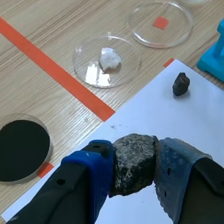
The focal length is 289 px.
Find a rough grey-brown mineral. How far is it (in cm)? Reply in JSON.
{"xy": [133, 162], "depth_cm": 13.6}
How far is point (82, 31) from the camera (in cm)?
41.3
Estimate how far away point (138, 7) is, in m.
0.430
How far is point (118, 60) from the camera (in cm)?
37.6
